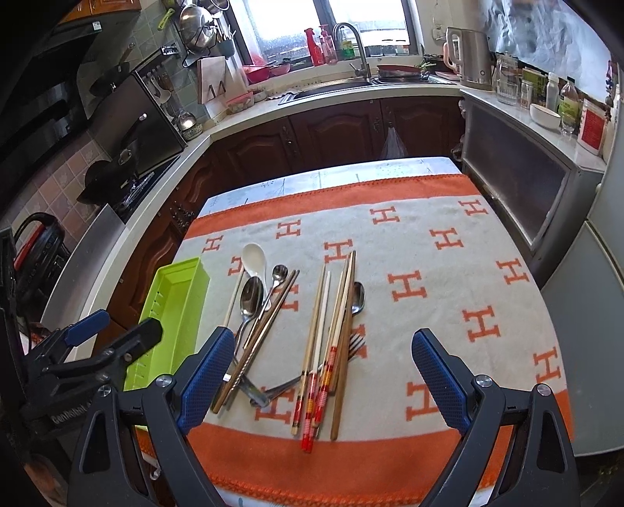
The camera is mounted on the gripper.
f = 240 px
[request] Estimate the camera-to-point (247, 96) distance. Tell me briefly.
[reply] That's 38.6 in.
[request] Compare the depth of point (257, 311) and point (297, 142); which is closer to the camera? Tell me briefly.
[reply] That would be point (257, 311).
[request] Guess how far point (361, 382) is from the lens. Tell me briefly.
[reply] Estimated at 9.8 in.
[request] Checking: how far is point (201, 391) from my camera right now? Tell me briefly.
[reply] I'd say 3.0 in.
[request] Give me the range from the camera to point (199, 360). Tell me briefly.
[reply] 3.4 in, roughly.
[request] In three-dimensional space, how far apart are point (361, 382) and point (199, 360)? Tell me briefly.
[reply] ~8.2 in
